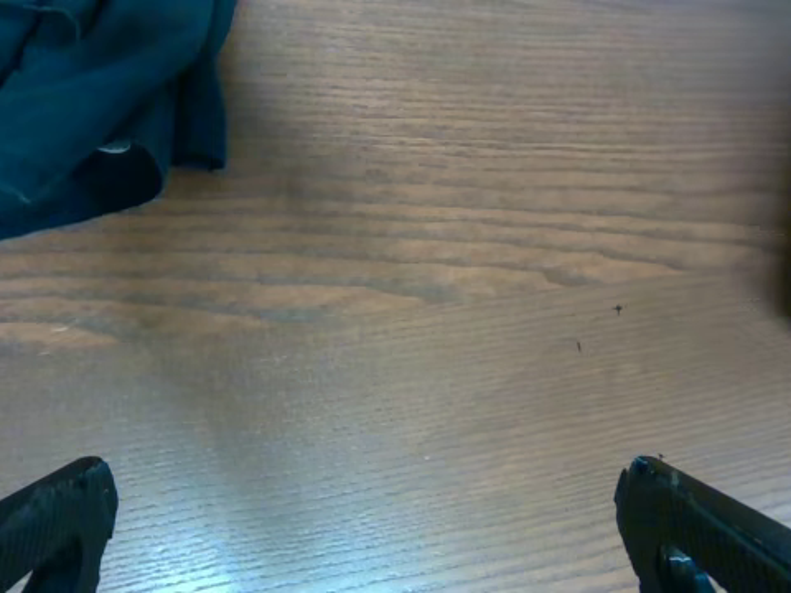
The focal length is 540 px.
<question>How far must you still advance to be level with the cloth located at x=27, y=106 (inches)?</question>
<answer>5.2 in.</answer>
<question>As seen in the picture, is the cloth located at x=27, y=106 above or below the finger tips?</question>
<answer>Above.</answer>
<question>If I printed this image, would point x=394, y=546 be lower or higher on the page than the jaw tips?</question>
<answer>Lower.</answer>
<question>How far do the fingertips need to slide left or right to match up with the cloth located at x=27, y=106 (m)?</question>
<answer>0.124 m left.</answer>
